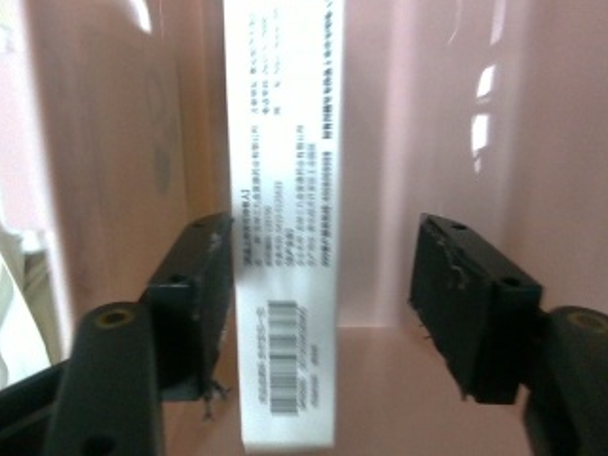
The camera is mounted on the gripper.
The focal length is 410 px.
**Question:** Is the carton @ (284, 236) located more distant from the camera compared to pixel (352, 50)?
**Answer:** No

**Question:** Is the gap between the camera and pixel (278, 367) smaller than 60 mm?
**Answer:** No

**Question:** What distance is pixel (344, 200) from the camera at?
**Answer:** Approx. 201 mm

**Question:** Given 46 mm, is pixel (327, 272) nearer the camera than that?
**Answer:** No

**Question:** Do you think pixel (23, 308) or pixel (601, 363) is closer to the camera?
**Answer:** Pixel (601, 363)

**Question:** How much is the distance from pixel (23, 308) to the carton @ (284, 236)?
**Answer:** Approx. 211 mm

